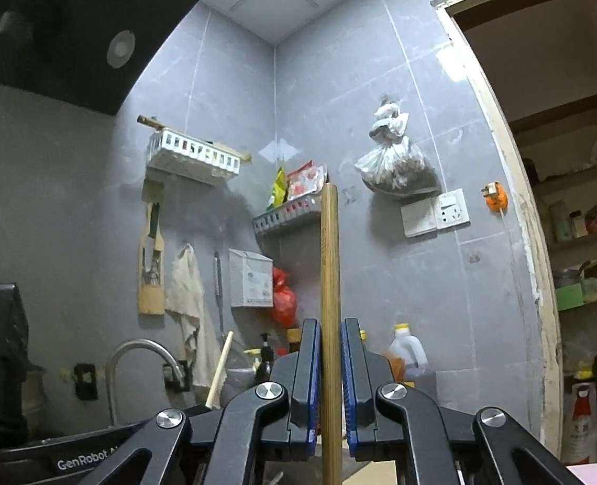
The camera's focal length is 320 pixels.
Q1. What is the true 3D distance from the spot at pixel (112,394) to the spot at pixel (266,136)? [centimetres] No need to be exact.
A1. about 102 centimetres

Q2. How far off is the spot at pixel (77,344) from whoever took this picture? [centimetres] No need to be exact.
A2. about 56 centimetres

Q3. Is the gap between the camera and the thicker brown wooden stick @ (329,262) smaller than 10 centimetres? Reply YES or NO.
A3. NO

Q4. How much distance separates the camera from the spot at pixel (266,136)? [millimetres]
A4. about 1193 millimetres

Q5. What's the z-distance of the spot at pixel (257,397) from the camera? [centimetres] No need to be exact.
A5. about 8 centimetres

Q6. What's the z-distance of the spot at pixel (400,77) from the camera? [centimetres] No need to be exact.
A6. about 87 centimetres

